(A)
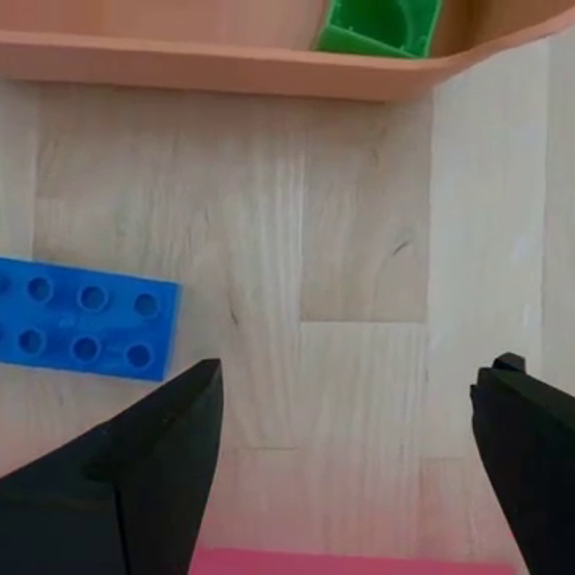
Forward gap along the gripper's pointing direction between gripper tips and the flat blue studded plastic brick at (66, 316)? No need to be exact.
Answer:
5 cm
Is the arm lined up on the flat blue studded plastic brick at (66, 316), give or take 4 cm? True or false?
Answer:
False
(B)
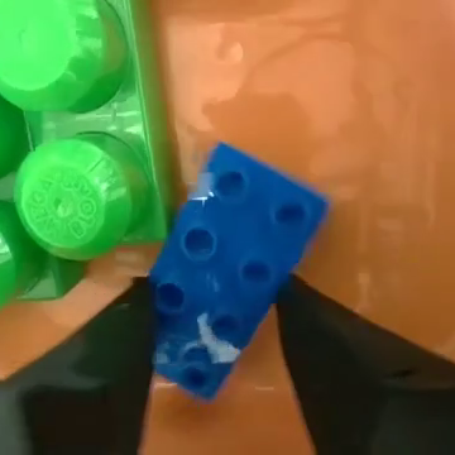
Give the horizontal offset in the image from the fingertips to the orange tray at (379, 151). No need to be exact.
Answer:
4 cm to the right
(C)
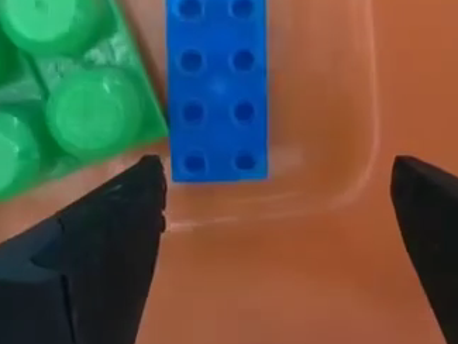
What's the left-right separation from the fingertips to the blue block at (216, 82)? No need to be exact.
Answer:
2 cm to the left
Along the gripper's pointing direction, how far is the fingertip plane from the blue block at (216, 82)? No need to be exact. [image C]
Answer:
3 cm
